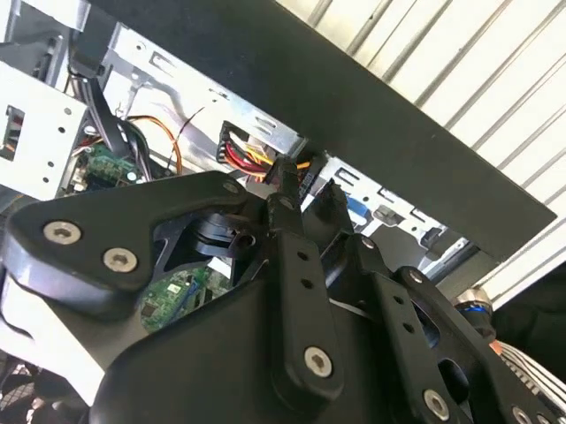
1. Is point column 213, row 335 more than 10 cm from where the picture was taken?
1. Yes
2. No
2.
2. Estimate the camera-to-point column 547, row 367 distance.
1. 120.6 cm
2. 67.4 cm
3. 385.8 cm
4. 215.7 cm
2.
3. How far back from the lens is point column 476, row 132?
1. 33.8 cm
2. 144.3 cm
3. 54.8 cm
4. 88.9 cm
1.
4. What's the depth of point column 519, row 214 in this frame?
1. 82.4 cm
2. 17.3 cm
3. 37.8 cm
2.
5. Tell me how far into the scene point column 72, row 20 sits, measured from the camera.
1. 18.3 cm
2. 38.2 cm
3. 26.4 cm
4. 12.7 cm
4.
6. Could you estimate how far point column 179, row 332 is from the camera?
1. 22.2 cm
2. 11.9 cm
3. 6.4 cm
3.
